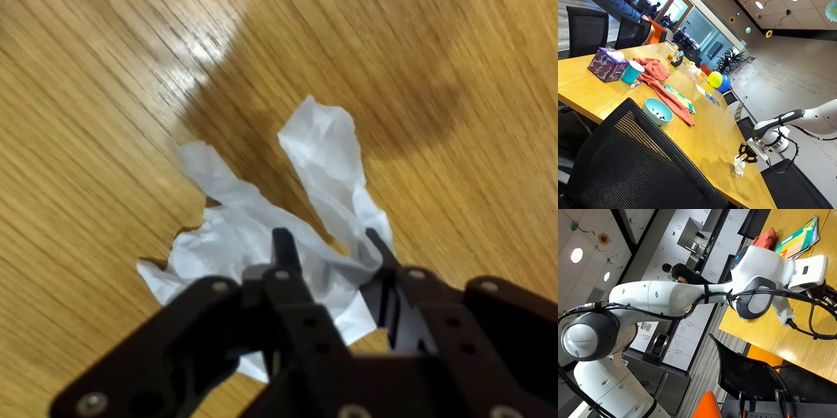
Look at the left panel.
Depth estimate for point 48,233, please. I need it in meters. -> approximately 0.250 meters
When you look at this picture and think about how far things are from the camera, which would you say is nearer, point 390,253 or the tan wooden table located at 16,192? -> point 390,253
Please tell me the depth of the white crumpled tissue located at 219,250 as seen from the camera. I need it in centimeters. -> approximately 25.3 centimeters
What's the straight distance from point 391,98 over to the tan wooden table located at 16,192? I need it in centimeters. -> approximately 21.8 centimeters
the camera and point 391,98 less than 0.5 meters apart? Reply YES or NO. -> YES
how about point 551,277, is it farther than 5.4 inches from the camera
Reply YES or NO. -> YES
